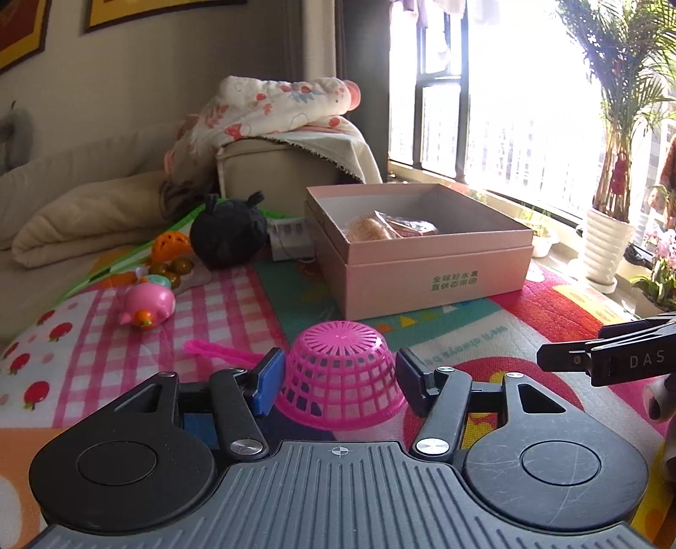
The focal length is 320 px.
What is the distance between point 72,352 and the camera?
19.7 cm

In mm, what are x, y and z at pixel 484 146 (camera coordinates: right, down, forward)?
(1267, -1145, 2360)

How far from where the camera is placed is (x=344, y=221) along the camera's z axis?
413mm

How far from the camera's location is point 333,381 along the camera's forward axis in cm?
12.7

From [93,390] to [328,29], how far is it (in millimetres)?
943

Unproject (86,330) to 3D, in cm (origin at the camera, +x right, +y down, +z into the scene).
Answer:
(-23.8, 5.0, 22.5)

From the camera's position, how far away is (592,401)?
15.9 cm

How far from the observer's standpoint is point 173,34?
83.7 centimetres

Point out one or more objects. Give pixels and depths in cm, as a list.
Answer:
- pink plastic sieve basket (340,373): 12.9 cm
- orange ball (171,245): 34.8 cm
- open pink cardboard box (422,249): 24.2 cm
- black stuffed toy (228,236): 31.2 cm
- pink pig toy (148,304): 22.7 cm

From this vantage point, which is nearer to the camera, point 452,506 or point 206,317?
point 452,506

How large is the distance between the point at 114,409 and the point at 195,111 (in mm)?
1287

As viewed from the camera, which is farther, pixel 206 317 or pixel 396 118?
pixel 396 118

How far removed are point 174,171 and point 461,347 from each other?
567 mm

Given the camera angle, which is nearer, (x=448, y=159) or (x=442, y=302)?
(x=442, y=302)

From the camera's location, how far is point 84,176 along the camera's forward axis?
2.503 ft

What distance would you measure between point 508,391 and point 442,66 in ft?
10.189

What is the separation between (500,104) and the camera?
6.755ft

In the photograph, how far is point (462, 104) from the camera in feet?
7.693
